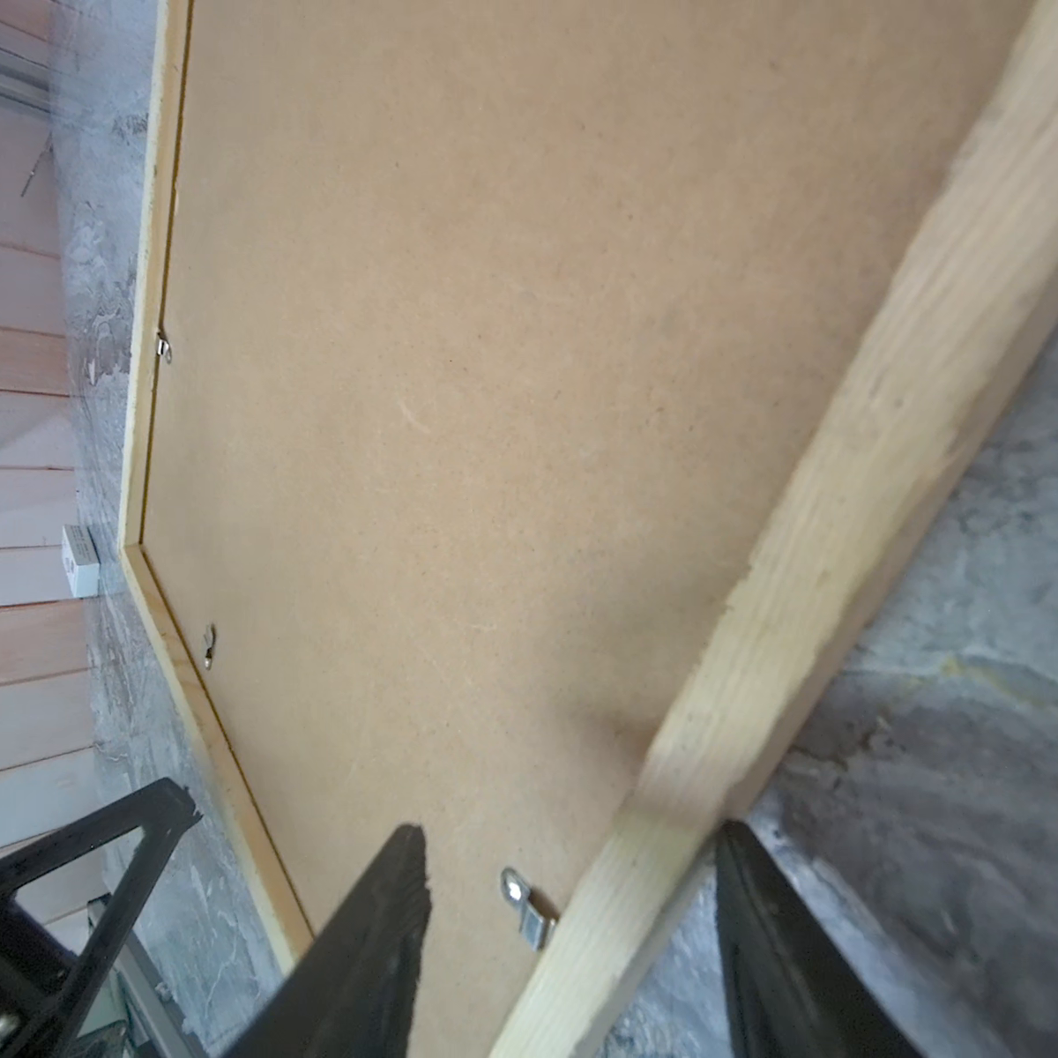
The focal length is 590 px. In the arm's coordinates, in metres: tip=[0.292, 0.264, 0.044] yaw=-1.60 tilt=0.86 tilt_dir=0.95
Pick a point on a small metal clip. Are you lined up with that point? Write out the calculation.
Small metal clip: at (517, 890)
Going straight down, the gripper lands at: (623, 816)
Gap right in the picture: about -0.035 m
Gap up in the picture: about -0.030 m
Picture right, in the arm's axes = (cos(yaw), sin(yaw)) = (cos(-1.60), sin(-1.60)) = (-0.029, -1.000)
Picture up, in the arm's axes = (-sin(yaw), cos(yaw)) = (1.000, -0.029)
Move = gap right * picture right + gap up * picture up = -0.035 * (-0.029, -1.000) + (-0.030) * (1.000, -0.029) = (-0.029, 0.036) m
Goal = tip + move = (0.292, 0.264) + (-0.029, 0.036) = (0.263, 0.300) m
Length of the move = sqrt((-0.029)^2 + 0.036^2) = 0.046 m
Lined up (within 0.02 m)? 0.046 >= 0.02, so no
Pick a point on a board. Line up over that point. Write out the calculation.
Board: at (558, 438)
Going straight down, the gripper lands at: (623, 816)
Gap right in the picture: about -0.015 m
Gap up in the picture: about 0.064 m
Picture right, in the arm's axes = (cos(yaw), sin(yaw)) = (cos(-1.60), sin(-1.60)) = (-0.029, -1.000)
Picture up, in the arm's axes = (-sin(yaw), cos(yaw)) = (1.000, -0.029)
Move = gap right * picture right + gap up * picture up = -0.015 * (-0.029, -1.000) + 0.064 * (1.000, -0.029) = (0.064, 0.013) m
Goal = tip + move = (0.292, 0.264) + (0.064, 0.013) = (0.356, 0.277) m
Length of the move = sqrt(0.064^2 + 0.013^2) = 0.065 m
Lined up already (within 0.02 m)? 0.065 >= 0.02, so no
